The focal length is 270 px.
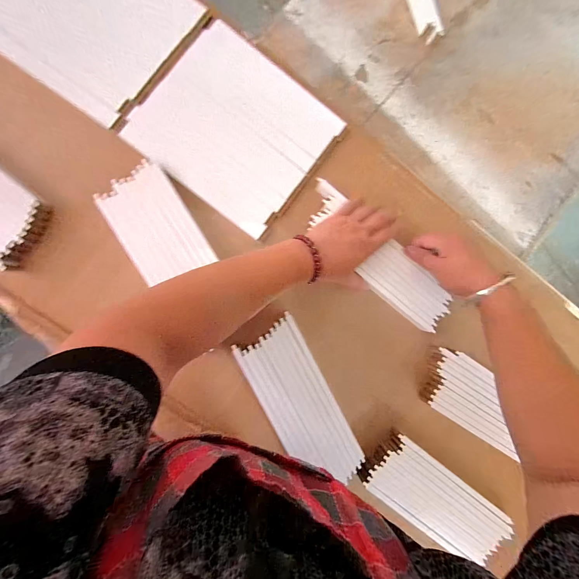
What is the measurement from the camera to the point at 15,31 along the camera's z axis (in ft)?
1.185

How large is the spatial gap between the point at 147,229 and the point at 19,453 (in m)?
0.286

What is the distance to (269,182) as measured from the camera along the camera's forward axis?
1.291 ft

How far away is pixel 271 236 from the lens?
0.399 meters

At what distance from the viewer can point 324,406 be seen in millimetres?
385

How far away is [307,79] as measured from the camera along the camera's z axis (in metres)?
0.408

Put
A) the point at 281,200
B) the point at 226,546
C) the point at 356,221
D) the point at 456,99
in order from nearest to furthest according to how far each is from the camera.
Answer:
the point at 226,546, the point at 356,221, the point at 281,200, the point at 456,99

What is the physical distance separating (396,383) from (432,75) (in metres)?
0.498

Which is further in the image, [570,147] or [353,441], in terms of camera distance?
[570,147]

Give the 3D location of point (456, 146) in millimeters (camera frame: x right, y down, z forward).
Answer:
(273, -234, 442)

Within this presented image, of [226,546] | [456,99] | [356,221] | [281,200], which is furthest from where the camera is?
[456,99]

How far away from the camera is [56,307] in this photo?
1.126 feet

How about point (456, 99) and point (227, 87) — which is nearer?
point (227, 87)

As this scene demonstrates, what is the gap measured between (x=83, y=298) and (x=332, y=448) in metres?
0.392

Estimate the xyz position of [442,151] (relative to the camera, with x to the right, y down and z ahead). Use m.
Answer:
(0.248, -0.224, 0.438)

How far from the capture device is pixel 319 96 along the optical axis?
0.412m

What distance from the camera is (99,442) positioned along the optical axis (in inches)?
5.86

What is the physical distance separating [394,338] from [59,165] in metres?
0.558

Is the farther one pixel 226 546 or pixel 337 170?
pixel 337 170

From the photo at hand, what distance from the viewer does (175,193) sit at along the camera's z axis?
1.199 feet

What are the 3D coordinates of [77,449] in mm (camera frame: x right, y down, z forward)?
(-109, 82, 139)

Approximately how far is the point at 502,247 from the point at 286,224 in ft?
1.129

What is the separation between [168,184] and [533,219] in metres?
0.584
